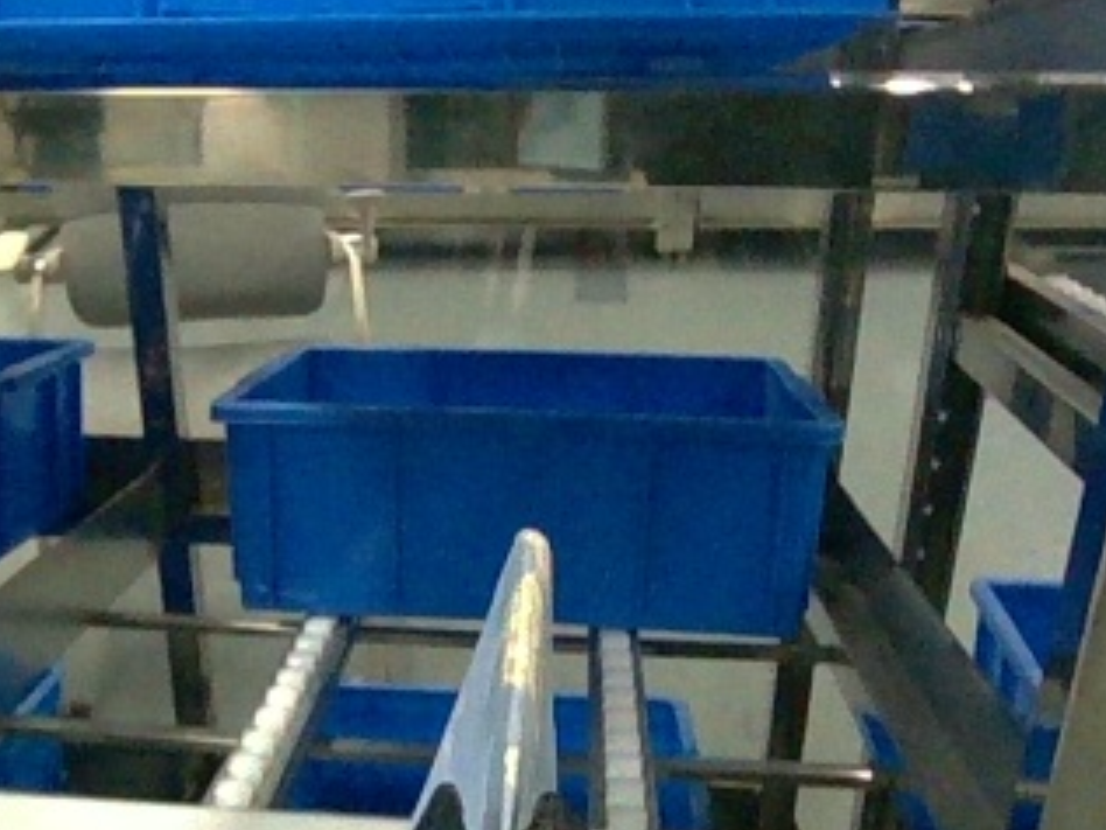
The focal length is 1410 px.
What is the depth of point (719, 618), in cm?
107.6
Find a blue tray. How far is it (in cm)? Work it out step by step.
Pixel: (386, 467)
Edge pixels: (229, 470), (820, 500)
Apparent size = √((820 - 229)² + (500 - 470)²) = 592 px
Actual size ≈ 44.4 cm
Depth = focal length · actual size / apparent size = 1410 · 44.4 / 592 = 105.8 cm
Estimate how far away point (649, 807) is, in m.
0.803
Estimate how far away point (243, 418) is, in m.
1.065
